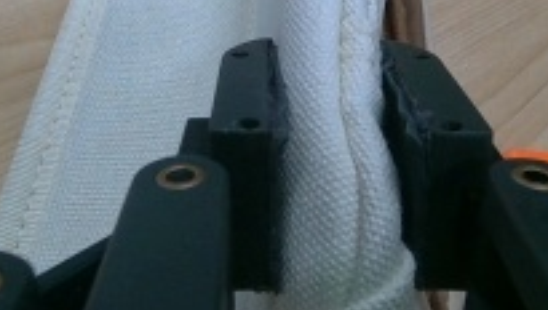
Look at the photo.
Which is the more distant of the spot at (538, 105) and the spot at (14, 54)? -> the spot at (538, 105)
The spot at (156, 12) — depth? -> 19.5 cm
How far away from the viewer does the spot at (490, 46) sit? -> 22.7 cm
